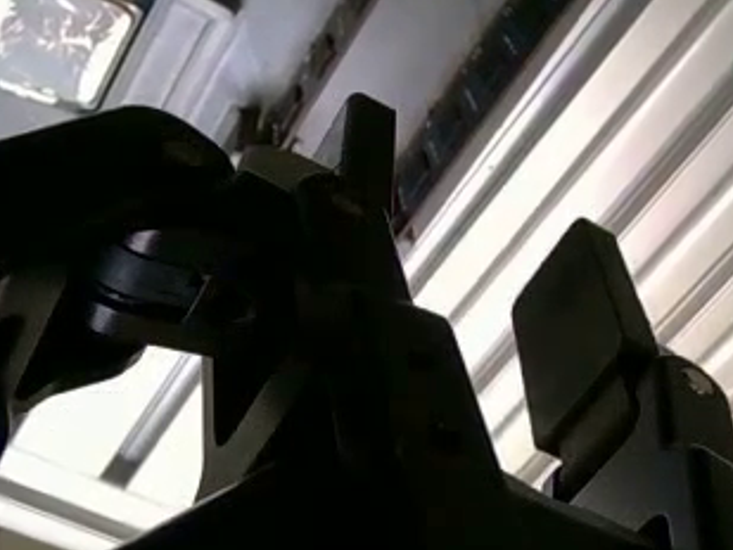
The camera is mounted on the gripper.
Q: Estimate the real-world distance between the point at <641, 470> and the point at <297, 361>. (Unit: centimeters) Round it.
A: 4
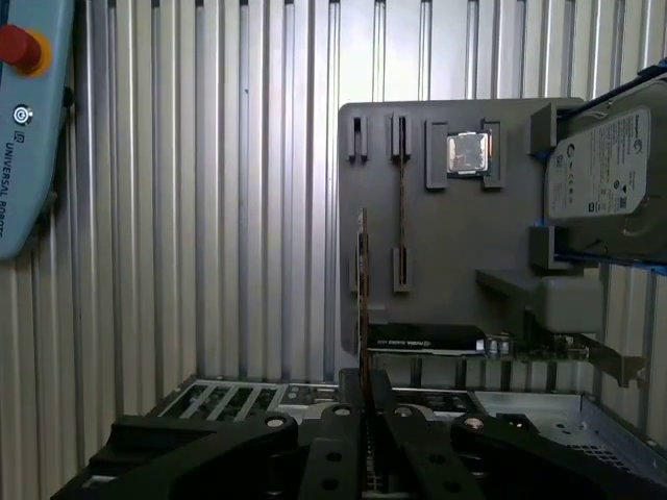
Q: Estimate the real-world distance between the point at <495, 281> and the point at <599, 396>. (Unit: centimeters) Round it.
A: 16
